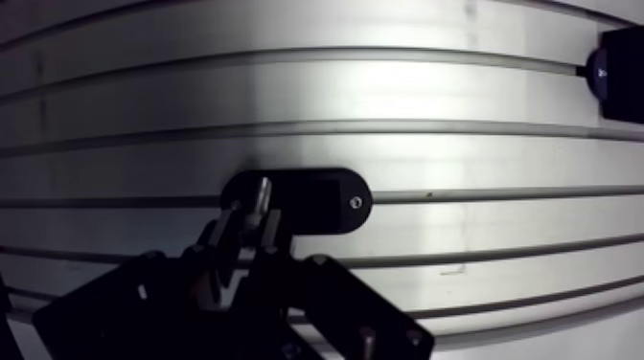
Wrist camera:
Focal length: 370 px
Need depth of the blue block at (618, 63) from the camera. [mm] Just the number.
203
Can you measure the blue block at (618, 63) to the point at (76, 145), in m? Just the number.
0.442
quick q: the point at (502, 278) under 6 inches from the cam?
no
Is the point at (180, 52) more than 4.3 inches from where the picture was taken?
yes
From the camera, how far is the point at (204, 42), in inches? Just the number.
9.1
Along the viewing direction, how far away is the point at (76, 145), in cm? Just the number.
25.4
